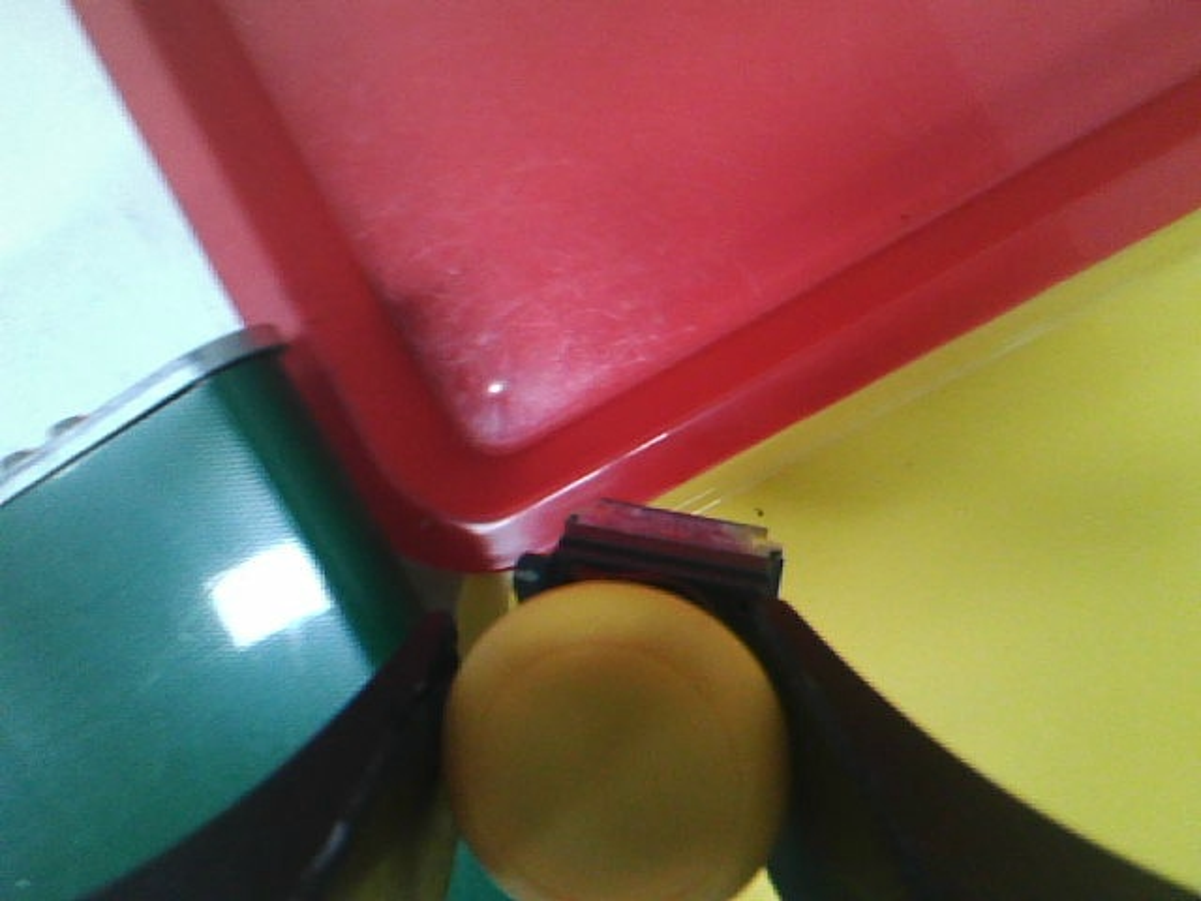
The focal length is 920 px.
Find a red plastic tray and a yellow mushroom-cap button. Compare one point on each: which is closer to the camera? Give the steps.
Red plastic tray: at (751, 228), depth ≈ 22.7 cm
Yellow mushroom-cap button: at (616, 736), depth ≈ 8.8 cm
Compare the depths: 8.8 < 22.7
Closer: yellow mushroom-cap button
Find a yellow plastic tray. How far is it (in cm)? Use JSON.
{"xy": [995, 618], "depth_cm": 22.8}
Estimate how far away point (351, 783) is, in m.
0.076
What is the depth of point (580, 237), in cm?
23.2
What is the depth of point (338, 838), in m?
0.068
